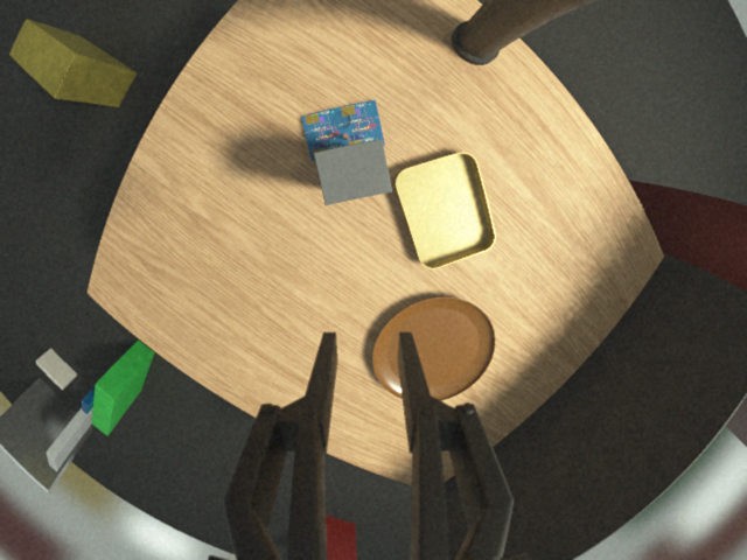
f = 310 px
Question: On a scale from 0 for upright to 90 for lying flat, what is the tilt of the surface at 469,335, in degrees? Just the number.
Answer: 90

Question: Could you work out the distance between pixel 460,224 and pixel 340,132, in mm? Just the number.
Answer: 268

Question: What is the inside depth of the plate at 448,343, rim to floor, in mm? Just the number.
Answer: 18

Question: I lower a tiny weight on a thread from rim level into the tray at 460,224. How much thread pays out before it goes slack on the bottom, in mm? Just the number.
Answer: 27

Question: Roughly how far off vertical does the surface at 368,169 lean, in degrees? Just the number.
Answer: 90

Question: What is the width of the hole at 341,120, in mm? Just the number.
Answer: 32

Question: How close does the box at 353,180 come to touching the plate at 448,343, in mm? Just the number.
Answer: 226

